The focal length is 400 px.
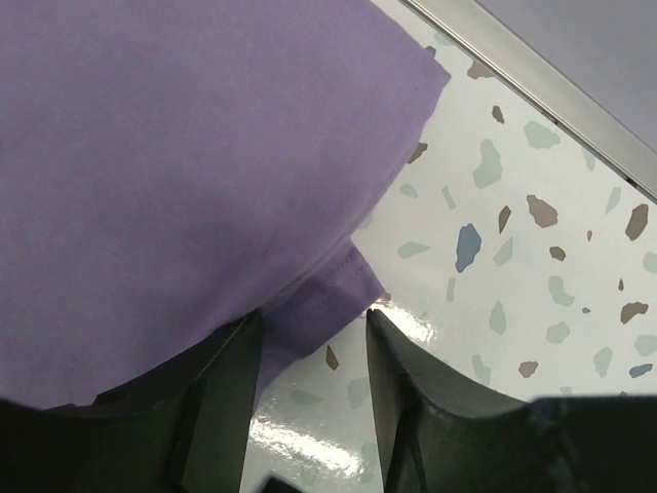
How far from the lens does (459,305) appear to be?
18.1 cm

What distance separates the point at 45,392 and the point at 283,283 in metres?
0.078

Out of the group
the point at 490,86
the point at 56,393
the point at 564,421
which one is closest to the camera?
the point at 564,421

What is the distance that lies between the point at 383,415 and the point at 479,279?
102mm

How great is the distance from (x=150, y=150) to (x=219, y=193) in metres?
0.024

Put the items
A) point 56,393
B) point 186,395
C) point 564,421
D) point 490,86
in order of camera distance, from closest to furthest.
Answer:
point 564,421, point 186,395, point 56,393, point 490,86

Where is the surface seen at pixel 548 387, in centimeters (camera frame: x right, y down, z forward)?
(10.7, 6.9, 19.8)

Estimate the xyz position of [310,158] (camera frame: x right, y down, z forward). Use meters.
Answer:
(-0.008, -0.031, 0.136)

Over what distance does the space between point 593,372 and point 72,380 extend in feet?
0.760

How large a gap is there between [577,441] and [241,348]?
9.2cm

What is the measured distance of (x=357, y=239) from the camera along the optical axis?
166mm

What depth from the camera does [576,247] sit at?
197mm

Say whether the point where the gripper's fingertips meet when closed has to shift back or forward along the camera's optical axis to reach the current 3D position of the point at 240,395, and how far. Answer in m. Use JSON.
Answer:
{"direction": "back", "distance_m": 0.038}

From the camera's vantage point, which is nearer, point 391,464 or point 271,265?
point 391,464

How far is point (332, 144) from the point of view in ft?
0.455

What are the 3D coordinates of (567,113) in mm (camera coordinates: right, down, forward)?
(115, -68, 197)

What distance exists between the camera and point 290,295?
14.9cm

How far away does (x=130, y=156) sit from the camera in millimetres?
119

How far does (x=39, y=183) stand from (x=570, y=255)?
21.8 centimetres

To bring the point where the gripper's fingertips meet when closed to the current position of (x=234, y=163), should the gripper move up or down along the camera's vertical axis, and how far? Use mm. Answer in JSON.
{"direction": "up", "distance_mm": 52}

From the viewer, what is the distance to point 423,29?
0.168 metres

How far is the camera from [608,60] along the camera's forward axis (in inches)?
7.34

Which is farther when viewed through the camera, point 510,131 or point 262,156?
point 510,131

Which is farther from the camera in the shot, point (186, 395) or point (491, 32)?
point (491, 32)

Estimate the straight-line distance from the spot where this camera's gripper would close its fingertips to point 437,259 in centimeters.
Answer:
6.4

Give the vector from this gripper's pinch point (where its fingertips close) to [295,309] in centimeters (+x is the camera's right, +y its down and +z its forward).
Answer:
(-0.7, -0.2, 0.4)

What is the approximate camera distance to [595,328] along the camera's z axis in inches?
8.02
